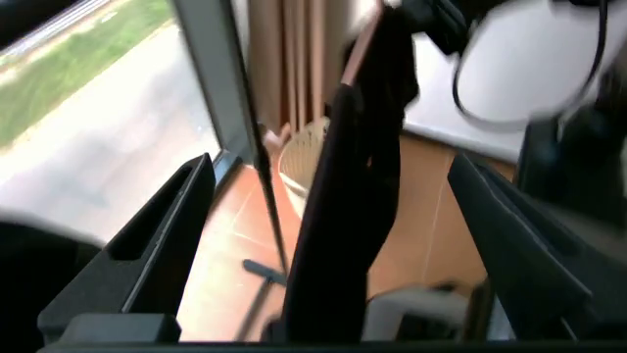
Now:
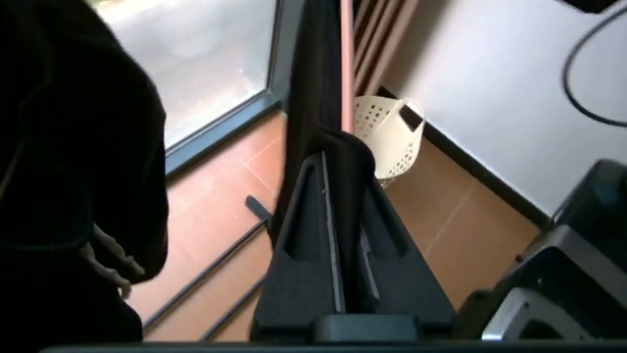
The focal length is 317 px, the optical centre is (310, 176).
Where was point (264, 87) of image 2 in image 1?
[219, 149]
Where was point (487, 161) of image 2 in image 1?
[451, 133]
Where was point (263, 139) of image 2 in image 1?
[238, 198]
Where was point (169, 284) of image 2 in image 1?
out of view
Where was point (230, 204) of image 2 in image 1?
[229, 275]
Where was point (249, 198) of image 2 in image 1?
[245, 262]
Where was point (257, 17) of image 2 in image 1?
[185, 93]
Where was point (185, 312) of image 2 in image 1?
out of view
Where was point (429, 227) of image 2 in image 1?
[425, 217]
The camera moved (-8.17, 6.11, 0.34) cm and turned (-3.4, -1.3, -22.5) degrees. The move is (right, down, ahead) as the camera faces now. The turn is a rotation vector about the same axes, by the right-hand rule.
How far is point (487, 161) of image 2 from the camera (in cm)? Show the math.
Match in image 1: (451, 133)
Lens distortion: small
Without the rotation = (451, 133) rotated by (3.4, 1.3, 22.5) degrees = (470, 173)
Parallax in x = 470 - 487 = -17 px
Pixels from centre = 470 - 310 = 160 px
Depth = (focal length × move right - pixels from centre × move ahead) / parallax = (317 × (-8.17) - 160 × 0.34) / (-17) = (-2589.89 - 54.4) / (-17) = -2644.29 / (-17) = 155.5 cm
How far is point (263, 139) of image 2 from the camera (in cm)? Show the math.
Match in image 1: (238, 198)
Lens distortion: small
Without the rotation = (238, 198) rotated by (3.4, 1.3, 22.5) degrees = (246, 152)
Parallax in x = 246 - 263 = -17 px
Pixels from centre = 246 - 310 = -64 px
Depth = (focal length × move right - pixels from centre × move ahead) / parallax = (317 × (-8.17) - (-64) × 0.34) / (-17) = (-2589.89 - (-21.76)) / (-17) = -2568.13 / (-17) = 151.1 cm
